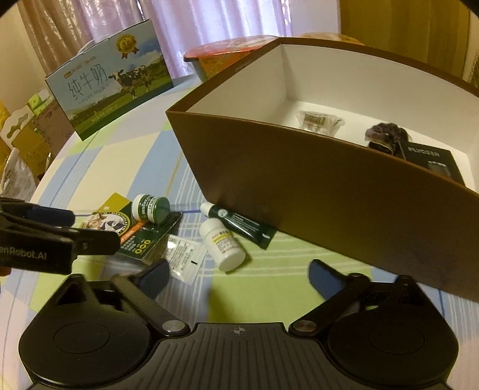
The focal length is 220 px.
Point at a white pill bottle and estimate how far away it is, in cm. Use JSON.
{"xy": [227, 252], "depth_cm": 18.4}
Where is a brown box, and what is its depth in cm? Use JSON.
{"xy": [359, 202], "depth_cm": 12.3}
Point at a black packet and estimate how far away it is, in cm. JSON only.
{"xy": [408, 151], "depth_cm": 18.0}
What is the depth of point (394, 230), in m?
0.122
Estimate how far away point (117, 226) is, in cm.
22.3
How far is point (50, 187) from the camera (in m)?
0.363
